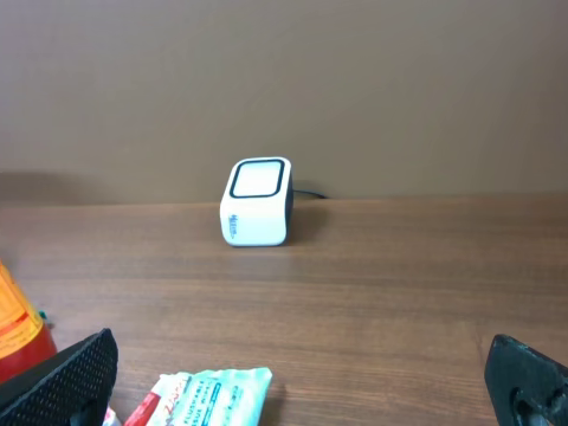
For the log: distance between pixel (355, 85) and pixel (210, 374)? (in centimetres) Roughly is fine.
About 43 centimetres
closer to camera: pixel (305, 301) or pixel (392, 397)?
Pixel (392, 397)
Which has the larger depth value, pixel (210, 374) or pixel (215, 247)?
Pixel (215, 247)
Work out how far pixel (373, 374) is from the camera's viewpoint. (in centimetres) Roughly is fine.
About 31 centimetres
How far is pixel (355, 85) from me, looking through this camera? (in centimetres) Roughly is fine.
About 55 centimetres
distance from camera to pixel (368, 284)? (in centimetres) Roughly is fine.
About 42 centimetres
